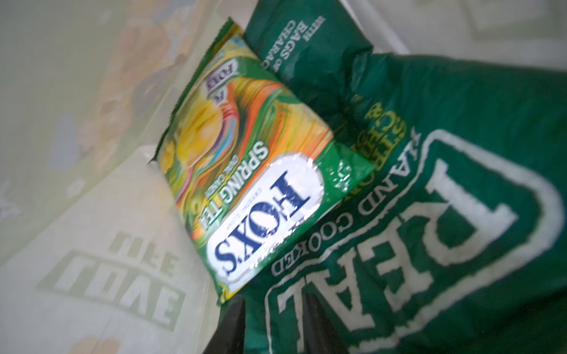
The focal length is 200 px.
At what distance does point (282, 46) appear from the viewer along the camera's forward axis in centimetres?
14.8

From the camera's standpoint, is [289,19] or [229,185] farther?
[289,19]

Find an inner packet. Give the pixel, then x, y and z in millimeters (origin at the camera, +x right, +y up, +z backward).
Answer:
(252, 172), at (-18, 2, -113)

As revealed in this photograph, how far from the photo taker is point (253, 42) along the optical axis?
0.504 feet

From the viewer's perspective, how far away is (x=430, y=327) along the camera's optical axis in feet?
0.22

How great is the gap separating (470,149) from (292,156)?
0.07 metres

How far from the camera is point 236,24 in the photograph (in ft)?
0.49

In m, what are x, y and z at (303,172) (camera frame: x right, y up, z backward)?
(0.010, 0.001, -0.101)

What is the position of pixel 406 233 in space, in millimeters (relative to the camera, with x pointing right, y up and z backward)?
(53, -23, -87)

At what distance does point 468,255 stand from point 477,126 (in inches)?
1.76

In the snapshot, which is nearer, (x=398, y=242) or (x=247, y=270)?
(x=398, y=242)

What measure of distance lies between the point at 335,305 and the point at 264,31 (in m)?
0.17

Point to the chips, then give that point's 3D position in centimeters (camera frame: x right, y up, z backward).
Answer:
(432,215), at (5.9, -1.5, -8.2)

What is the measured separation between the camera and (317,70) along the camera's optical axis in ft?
0.48

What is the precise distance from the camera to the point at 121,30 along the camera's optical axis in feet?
0.36

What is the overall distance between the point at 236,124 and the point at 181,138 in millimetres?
53

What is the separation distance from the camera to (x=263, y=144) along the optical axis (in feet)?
0.36

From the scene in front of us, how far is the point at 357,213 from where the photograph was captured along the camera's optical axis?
0.11m

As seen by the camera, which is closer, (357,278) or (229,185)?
(357,278)
